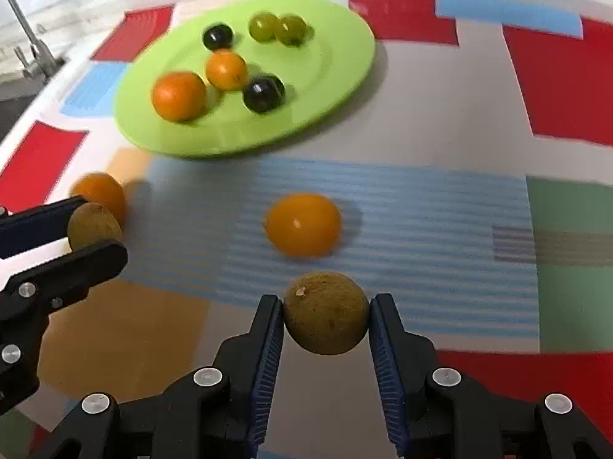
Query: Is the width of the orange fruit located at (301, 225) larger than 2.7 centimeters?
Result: Yep
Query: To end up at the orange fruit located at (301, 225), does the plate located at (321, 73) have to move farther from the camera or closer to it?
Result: closer
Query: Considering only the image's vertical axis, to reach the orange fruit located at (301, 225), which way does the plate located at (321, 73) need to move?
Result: down
